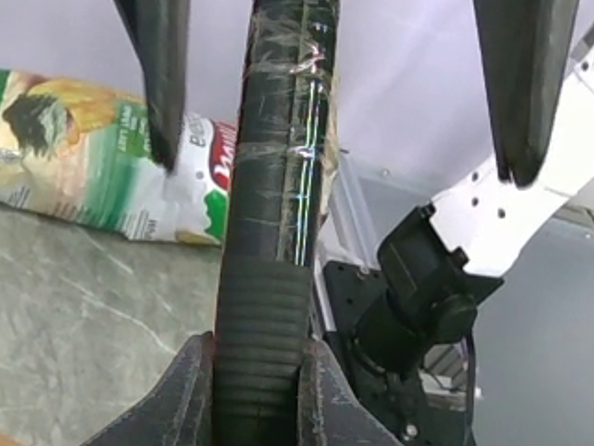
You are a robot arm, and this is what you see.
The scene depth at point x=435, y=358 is 25 in.
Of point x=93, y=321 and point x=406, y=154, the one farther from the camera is point x=406, y=154.
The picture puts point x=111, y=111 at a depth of 22 in.
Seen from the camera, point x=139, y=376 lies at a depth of 20 in.
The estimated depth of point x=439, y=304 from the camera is 22 in.
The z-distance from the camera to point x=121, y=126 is 21 in.
